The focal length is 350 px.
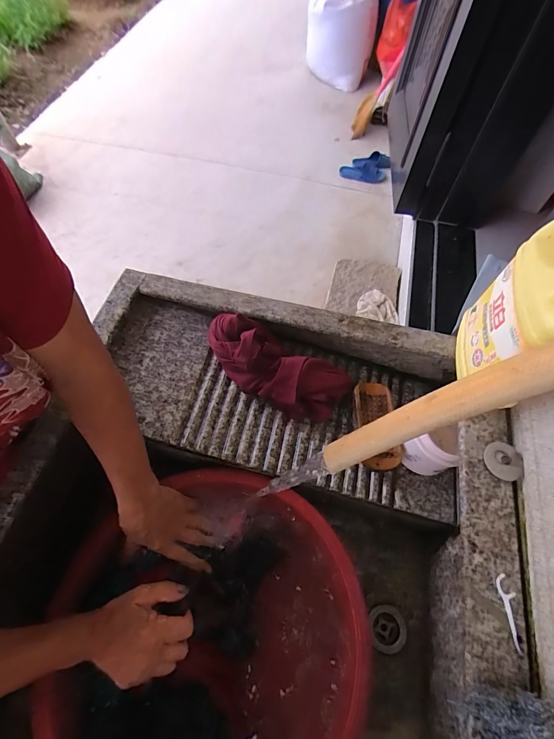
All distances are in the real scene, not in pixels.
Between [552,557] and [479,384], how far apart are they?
0.905 ft

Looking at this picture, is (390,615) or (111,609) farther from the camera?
(390,615)

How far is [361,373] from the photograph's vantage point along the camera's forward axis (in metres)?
0.594

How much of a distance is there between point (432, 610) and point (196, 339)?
536mm

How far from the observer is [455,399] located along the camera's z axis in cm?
21.4

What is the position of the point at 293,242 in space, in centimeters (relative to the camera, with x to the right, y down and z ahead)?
(8.2, -64.1, 178.2)

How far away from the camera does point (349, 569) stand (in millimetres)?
459

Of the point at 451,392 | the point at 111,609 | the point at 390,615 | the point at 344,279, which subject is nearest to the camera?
the point at 451,392

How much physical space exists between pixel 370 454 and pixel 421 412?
57 mm

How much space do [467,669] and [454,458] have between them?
0.221m

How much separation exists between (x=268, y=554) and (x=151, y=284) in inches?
17.27

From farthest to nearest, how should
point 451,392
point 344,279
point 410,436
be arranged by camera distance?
point 344,279 > point 410,436 > point 451,392

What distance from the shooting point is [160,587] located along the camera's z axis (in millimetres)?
425

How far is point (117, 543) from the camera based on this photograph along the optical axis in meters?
0.462

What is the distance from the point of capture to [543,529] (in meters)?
0.368

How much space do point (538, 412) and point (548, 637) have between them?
223 millimetres

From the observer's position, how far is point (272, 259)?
5.457 feet

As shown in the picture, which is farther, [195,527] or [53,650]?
[195,527]

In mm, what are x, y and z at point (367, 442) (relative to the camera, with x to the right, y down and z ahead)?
(68, 54, 263)

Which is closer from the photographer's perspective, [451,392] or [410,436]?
[451,392]

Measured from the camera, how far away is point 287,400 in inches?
19.57

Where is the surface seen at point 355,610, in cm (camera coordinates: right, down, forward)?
(9.7, 29.7, 43.7)

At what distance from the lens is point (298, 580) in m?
0.485
